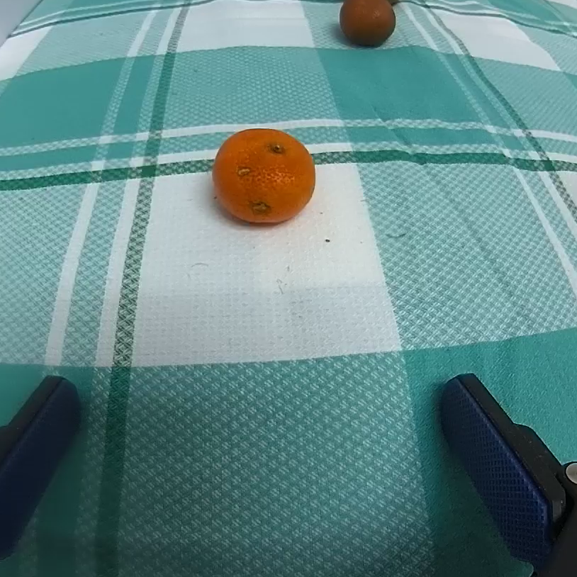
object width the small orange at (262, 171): 32 millimetres
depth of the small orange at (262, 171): 130 millimetres
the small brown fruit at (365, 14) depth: 204 millimetres
